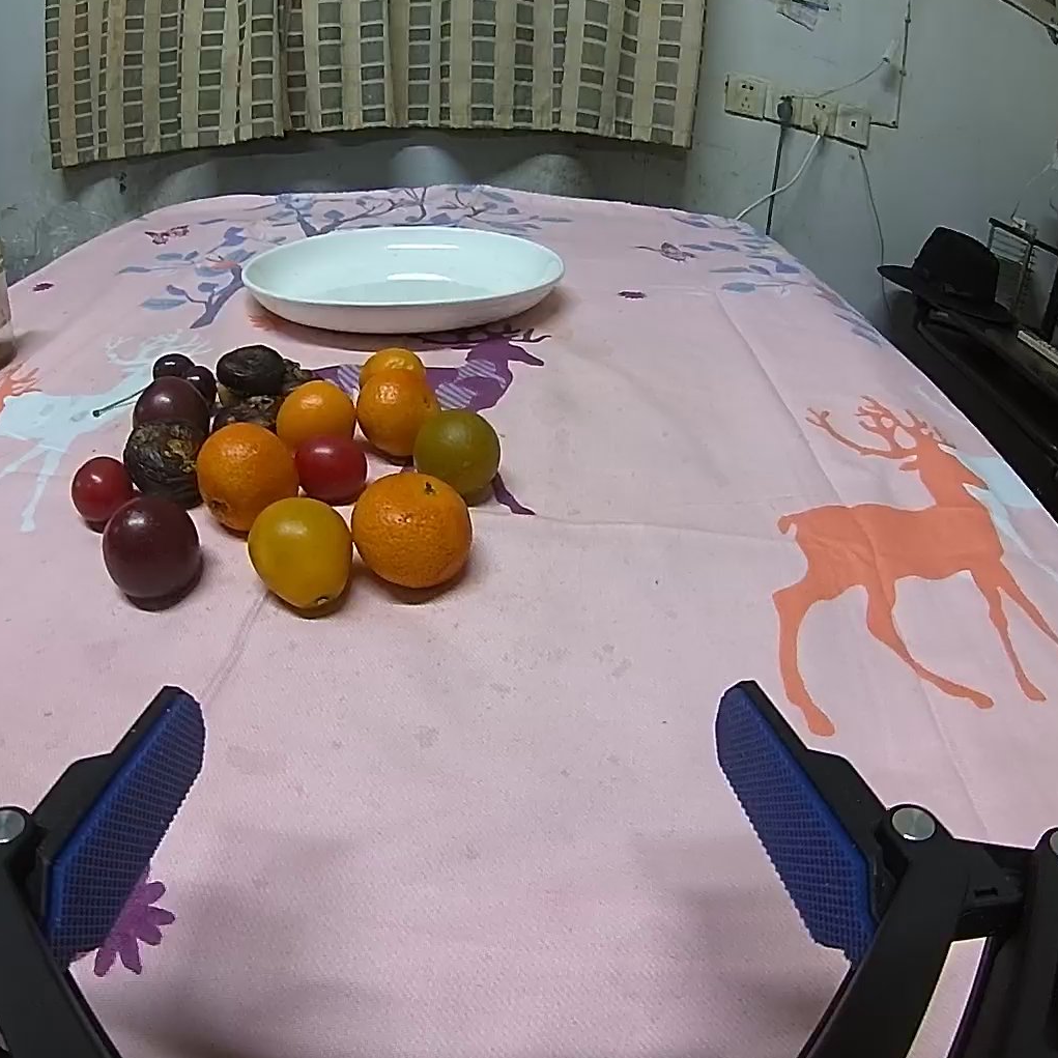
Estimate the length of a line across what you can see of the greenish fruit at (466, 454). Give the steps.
Real size ≈ 3.9 cm
Endpoints: (420, 425), (497, 474)
Size in pixels = √((497 − 420)² + (474 − 425)²) = 91 px
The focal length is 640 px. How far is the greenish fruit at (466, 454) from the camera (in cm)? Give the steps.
Distance = focal length × real size / size in pixels = 640 × 3.9 / 91 = 27.4 cm
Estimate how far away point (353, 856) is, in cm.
14.8
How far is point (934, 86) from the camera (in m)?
0.883
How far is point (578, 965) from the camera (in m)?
0.123
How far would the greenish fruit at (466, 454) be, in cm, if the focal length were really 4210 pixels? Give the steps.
Distance = focal length × real size / size in pixels = 4210 × 3.9 / 91 = 180.4 cm
